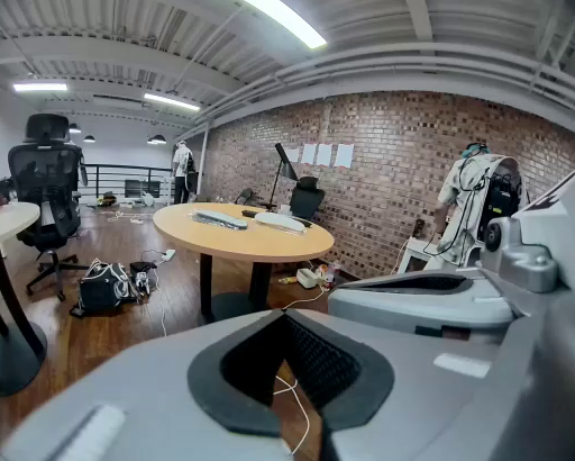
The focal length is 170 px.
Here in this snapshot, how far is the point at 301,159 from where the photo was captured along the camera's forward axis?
2.503 m

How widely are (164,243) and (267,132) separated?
8.605 feet

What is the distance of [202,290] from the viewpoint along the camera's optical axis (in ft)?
3.466

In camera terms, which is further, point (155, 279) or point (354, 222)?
point (354, 222)

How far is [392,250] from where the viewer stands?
1.766 m

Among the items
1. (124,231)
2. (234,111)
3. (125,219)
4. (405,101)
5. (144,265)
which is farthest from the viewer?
(234,111)

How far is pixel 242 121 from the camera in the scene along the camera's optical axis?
3498 millimetres

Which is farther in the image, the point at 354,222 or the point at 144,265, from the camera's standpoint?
the point at 354,222

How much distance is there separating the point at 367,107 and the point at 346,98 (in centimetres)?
36.6

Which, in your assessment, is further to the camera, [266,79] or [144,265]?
[266,79]

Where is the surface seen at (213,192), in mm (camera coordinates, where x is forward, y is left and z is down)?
(4457, 2060, -1060)

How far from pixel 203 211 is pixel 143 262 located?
1.068 m

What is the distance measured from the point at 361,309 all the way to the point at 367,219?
6.789ft

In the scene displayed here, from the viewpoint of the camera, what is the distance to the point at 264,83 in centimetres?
242.9

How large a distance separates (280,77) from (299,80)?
0.295 metres

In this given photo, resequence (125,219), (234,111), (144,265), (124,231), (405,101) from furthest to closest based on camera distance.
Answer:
(234,111), (125,219), (124,231), (405,101), (144,265)

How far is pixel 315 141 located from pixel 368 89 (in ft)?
3.388

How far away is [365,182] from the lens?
6.297 ft

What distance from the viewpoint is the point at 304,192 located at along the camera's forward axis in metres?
2.092

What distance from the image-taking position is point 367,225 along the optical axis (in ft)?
6.362

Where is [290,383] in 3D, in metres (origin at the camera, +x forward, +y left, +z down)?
(0.736, -0.022, 0.833)

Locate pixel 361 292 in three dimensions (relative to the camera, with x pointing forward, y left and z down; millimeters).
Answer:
(96, -45, 38)

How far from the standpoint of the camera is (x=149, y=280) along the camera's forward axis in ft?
4.142
